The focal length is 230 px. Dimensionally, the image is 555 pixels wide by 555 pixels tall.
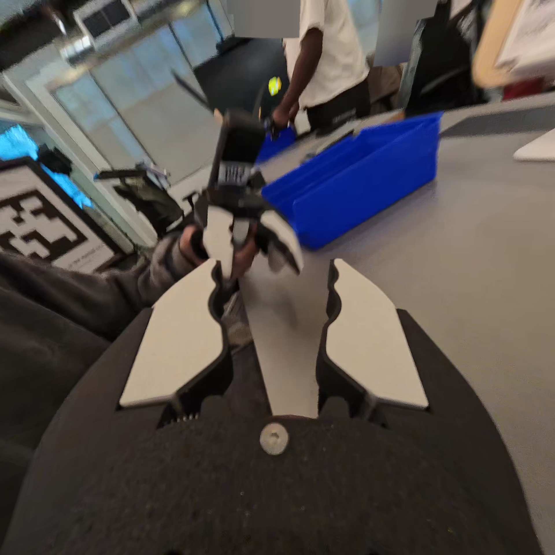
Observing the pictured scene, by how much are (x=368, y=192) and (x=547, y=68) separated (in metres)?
0.226

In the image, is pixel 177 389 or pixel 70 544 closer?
pixel 70 544

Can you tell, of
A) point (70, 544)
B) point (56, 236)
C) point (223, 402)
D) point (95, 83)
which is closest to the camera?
point (70, 544)

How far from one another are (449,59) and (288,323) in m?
1.790

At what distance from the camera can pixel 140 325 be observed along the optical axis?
8.2 cm

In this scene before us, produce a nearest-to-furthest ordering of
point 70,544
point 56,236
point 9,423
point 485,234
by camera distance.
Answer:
point 70,544 → point 9,423 → point 485,234 → point 56,236

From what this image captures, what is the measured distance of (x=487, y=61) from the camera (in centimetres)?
33.2

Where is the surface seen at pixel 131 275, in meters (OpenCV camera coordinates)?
(-0.265, -0.004, 0.421)

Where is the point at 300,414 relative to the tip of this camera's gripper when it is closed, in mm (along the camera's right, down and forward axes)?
(22, 136, 70)

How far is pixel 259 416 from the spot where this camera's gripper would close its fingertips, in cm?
22.2

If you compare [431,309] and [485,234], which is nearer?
[431,309]

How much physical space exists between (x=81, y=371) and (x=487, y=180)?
60.7 cm

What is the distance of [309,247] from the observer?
0.443 m

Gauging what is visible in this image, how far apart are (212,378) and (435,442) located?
2.25 inches

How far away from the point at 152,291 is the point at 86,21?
4701 mm

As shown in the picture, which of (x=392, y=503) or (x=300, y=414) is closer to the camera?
(x=392, y=503)

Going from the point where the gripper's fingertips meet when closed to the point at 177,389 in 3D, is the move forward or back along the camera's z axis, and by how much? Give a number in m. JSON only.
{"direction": "back", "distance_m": 0.082}

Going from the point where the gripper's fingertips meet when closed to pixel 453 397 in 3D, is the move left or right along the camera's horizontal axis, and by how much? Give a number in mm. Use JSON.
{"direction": "right", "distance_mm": 47}

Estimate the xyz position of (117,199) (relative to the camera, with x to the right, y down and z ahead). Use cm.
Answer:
(-284.1, -138.9, 413.5)

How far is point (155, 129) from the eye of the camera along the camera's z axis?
421.1 cm

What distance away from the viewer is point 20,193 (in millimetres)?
523

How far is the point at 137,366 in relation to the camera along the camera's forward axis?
0.223ft

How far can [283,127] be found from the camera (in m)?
1.322

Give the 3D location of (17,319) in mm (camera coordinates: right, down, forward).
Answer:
(-276, 44, 247)

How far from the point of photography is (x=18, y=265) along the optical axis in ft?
0.980

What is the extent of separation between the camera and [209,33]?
379.2cm

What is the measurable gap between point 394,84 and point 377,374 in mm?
2658
